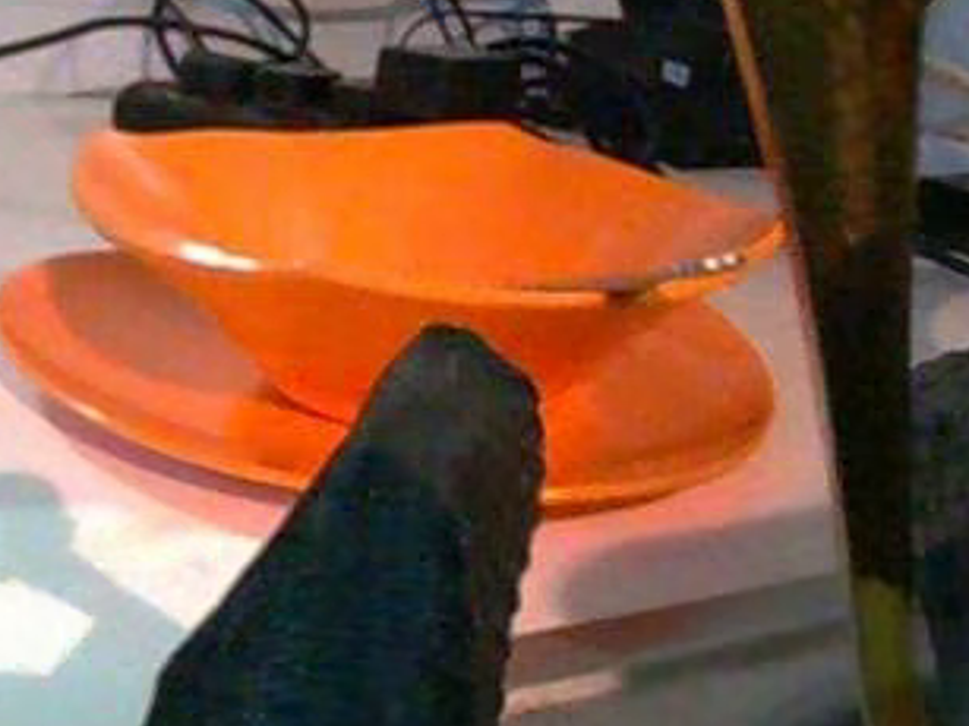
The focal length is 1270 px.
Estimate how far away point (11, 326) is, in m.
0.349
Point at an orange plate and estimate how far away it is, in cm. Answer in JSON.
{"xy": [680, 402], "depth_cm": 35.8}
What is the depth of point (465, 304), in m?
0.275
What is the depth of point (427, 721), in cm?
6.3
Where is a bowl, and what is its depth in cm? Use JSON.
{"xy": [386, 238], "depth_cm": 42.4}
